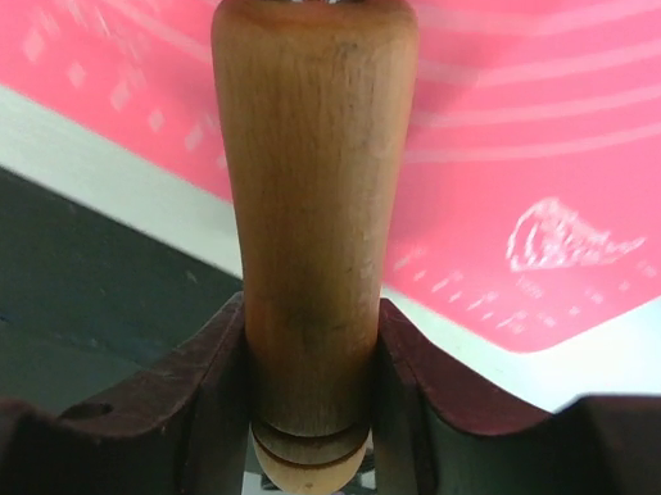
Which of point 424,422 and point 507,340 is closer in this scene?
point 424,422

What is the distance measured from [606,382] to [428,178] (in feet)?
0.551

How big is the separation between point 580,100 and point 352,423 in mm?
93

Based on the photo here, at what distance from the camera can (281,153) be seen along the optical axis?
8.0 centimetres

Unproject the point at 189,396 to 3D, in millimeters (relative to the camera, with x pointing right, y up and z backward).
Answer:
(-20, -21, -77)

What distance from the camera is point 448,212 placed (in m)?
0.160

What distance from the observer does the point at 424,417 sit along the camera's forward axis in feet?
0.220

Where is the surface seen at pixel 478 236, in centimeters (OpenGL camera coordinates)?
(4.5, 0.3, -17.0)

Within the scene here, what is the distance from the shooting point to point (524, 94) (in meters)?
0.131

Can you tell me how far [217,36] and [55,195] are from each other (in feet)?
0.300

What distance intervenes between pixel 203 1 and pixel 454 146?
7.0cm

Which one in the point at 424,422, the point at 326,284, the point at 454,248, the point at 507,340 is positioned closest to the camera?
the point at 424,422

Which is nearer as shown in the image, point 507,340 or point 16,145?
point 16,145

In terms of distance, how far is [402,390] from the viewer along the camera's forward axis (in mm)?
82

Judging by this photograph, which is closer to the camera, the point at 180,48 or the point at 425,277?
the point at 180,48

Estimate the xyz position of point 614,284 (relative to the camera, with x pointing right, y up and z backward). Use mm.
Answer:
(99, -13, -195)

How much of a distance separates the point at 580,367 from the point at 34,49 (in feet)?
0.767

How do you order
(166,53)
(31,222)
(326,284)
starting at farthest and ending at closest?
(31,222)
(166,53)
(326,284)

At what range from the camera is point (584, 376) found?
0.824 feet

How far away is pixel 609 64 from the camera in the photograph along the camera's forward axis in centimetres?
12.6

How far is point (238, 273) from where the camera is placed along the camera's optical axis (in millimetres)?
177

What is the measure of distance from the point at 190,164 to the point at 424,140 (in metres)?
0.059

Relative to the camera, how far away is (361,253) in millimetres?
94
